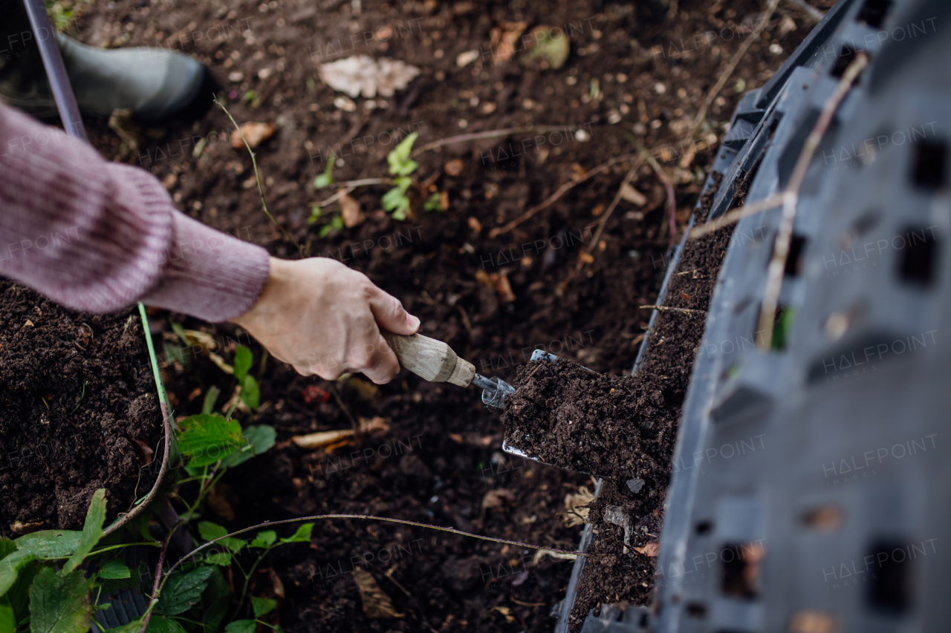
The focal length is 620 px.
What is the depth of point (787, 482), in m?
0.251
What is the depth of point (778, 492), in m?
0.252
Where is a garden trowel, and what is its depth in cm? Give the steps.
Location: (455, 372)
Edges: (383, 332), (550, 464)
Size in the image = sqrt((550 - 383)^2 + (464 - 332)^2) = 213 px
Real size: about 15.1 cm
Depth = focal length * real size / size in the image = 620 * 15.1 / 213 = 44.0 cm
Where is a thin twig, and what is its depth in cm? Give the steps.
Location: (368, 517)
Edges: (183, 557), (588, 554)
Size in the image = sqrt((588 - 183)^2 + (557 - 554)^2) = 405 px
Real size: about 29.4 cm
Depth = focal length * real size / size in the image = 620 * 29.4 / 405 = 45.0 cm
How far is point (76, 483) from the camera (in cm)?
44.7
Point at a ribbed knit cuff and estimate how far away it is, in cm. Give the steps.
Location: (208, 273)
Edges: (163, 267), (267, 280)
Size in the image = sqrt((267 - 163)^2 + (280 - 267)^2) = 105 px
Real size: about 6.3 cm
Depth = focal length * real size / size in the image = 620 * 6.3 / 105 = 37.2 cm
